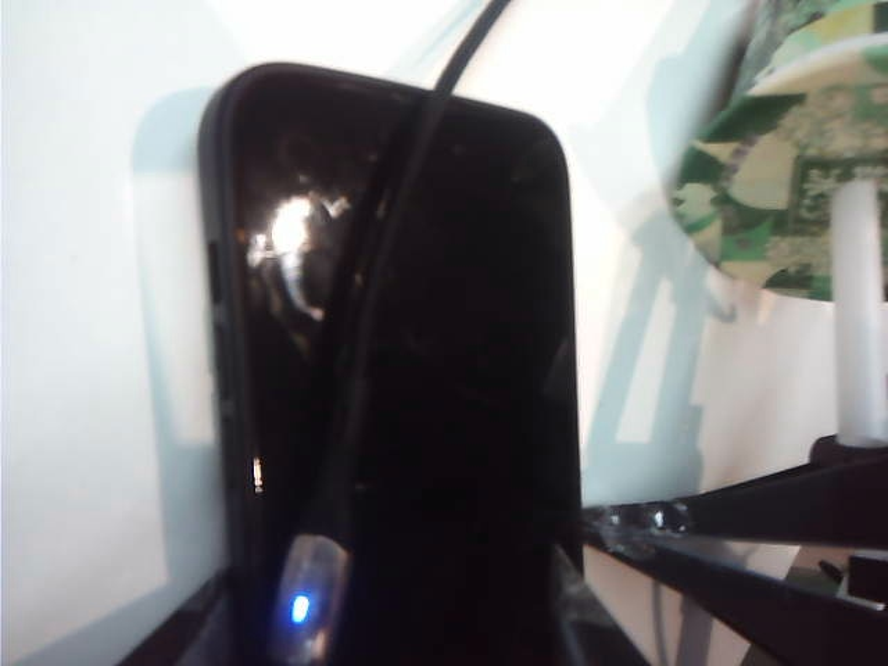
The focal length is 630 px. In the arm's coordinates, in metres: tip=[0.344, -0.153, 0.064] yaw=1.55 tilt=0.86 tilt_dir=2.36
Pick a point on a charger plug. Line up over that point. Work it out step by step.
Charger plug: at (308, 611)
Spot straight below the gripper: (357, 569)
Gap right in the picture ≈ -0.009 m
Gap up in the picture ≈ -0.004 m
Picture right, in the arm's axes = (cos(yaw), sin(yaw)) = (cos(1.55), sin(1.55)) = (0.021, 1.000)
Picture up, in the arm's axes = (-sin(yaw), cos(yaw)) = (-1.000, 0.021)
Move = gap right × picture right + gap up × picture up = -0.009 × (0.021, 1.000) + (-0.004) × (-1.000, 0.021) = (0.004, -0.009) m
New position = tip + move = (0.344, -0.153) + (0.004, -0.009) = (0.348, -0.162) m
Length of the move = √(0.004² + (-0.009)²) = 0.010 m
Lined up already (within 0.02 m)? 0.010 < 0.02, so yes
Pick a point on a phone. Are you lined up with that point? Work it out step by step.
Phone: at (458, 348)
Spot straight below the gripper: (357, 569)
Gap right in the picture ≈ 0.019 m
Gap up in the picture ≈ 0.036 m
Picture right, in the arm's axes = (cos(yaw), sin(yaw)) = (cos(1.55), sin(1.55)) = (0.021, 1.000)
Picture up, in the arm's axes = (-sin(yaw), cos(yaw)) = (-1.000, 0.021)
Move = gap right × picture right + gap up × picture up = 0.019 × (0.021, 1.000) + 0.036 × (-1.000, 0.021) = (-0.036, 0.020) m
New position = tip + move = (0.344, -0.153) + (-0.036, 0.020) = (0.308, -0.133) m
Length of the move = √((-0.036)² + 0.020²) = 0.041 m
Lined up (within 0.02 m)? 0.041 ≥ 0.02, so no
